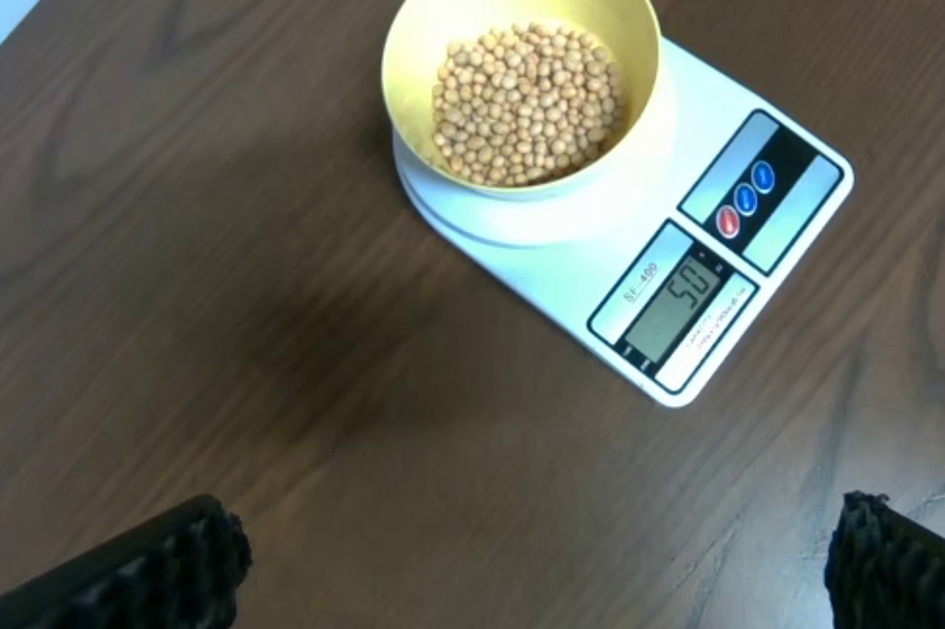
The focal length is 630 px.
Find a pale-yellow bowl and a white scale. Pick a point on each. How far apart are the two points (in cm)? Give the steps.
Pale-yellow bowl: at (465, 0), depth ~ 29.1 cm
White scale: at (655, 256), depth ~ 30.3 cm
Difference across the image ~ 14.8 cm
Depth difference = 30.3 - 29.1 = 1.2 cm
Total distance = sqrt(difference across the image**2 + depth difference**2) = sqrt(14.8**2 + 1.2**2) = 14.8 cm
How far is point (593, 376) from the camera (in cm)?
31.4
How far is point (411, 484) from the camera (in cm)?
31.3
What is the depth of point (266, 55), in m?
0.377
